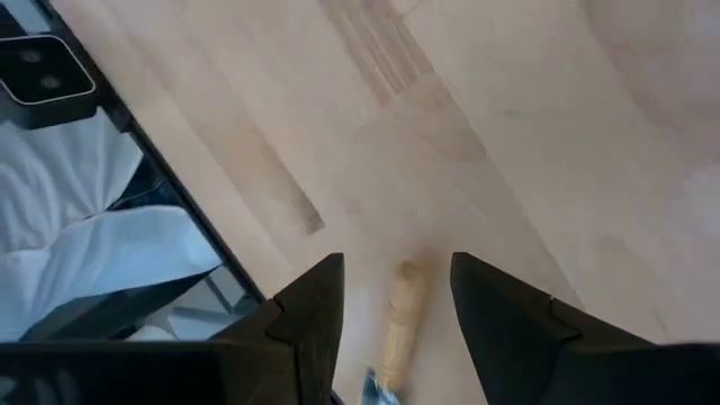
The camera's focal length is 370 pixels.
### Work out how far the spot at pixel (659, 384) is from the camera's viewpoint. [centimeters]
4.0 cm

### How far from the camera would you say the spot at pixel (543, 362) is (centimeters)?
6.1 cm

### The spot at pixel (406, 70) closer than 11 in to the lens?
yes

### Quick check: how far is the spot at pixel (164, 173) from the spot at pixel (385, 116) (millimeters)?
187 mm

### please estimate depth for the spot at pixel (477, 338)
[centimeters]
8.8 cm

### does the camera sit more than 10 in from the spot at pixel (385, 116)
no

